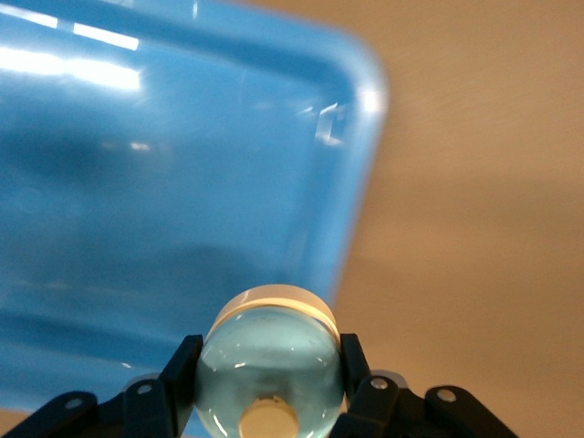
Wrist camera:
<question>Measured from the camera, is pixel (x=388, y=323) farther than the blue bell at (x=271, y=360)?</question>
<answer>Yes.</answer>
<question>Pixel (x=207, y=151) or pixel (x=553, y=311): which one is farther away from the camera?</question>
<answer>Pixel (x=553, y=311) is further away.</answer>
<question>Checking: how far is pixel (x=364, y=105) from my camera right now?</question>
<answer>Around 19.3 cm.</answer>
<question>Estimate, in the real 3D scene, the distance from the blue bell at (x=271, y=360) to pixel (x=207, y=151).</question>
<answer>~13.6 cm</answer>
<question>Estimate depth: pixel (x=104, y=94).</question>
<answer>20.3 cm, roughly.</answer>
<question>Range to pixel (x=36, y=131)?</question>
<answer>Around 20.6 cm.</answer>
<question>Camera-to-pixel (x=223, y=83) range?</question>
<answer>I'd say 20.4 cm.</answer>
